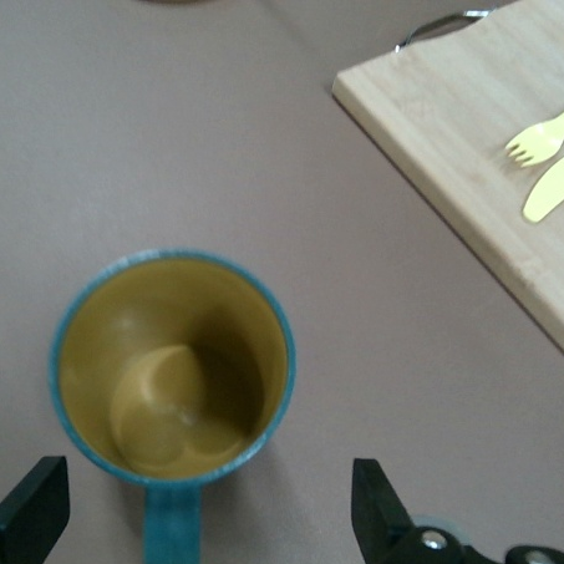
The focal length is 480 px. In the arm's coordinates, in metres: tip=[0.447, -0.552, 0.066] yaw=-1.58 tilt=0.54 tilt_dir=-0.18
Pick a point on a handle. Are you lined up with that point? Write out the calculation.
Handle: at (171, 529)
Where the gripper would land: (210, 486)
Error right in the picture ≈ -0.013 m
Error up in the picture ≈ -0.013 m
Picture right, in the arm's axes = (cos(yaw), sin(yaw)) = (cos(-1.58), sin(-1.58)) = (-0.009, -1.000)
Picture up, in the arm's axes = (-sin(yaw), cos(yaw)) = (1.000, -0.009)
Move = error right · picture right + error up · picture up = -0.013 · (-0.009, -1.000) + (-0.013) · (1.000, -0.009) = (-0.013, 0.013) m
Target = tip + move = (0.447, -0.552) + (-0.013, 0.013) = (0.434, -0.539) m
Distance to move = √((-0.013)² + 0.013²) = 0.018 m
Lined up (within 0.02 m)? 0.018 < 0.02, so yes
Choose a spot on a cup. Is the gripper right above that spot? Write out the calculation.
Cup: at (171, 361)
Where the gripper would land: (210, 486)
Error right in the picture ≈ -0.020 m
Error up in the picture ≈ 0.070 m
Picture right, in the arm's axes = (cos(yaw), sin(yaw)) = (cos(-1.58), sin(-1.58)) = (-0.009, -1.000)
Picture up, in the arm's axes = (-sin(yaw), cos(yaw)) = (1.000, -0.009)
Move = error right · picture right + error up · picture up = -0.020 · (-0.009, -1.000) + 0.070 · (1.000, -0.009) = (0.070, 0.019) m
Target = tip + move = (0.447, -0.552) + (0.070, 0.019) = (0.517, -0.533) m
Distance to move = √(0.070² + 0.019²) = 0.073 m
Lined up (within 0.02 m)? 0.073 ≥ 0.02, so no
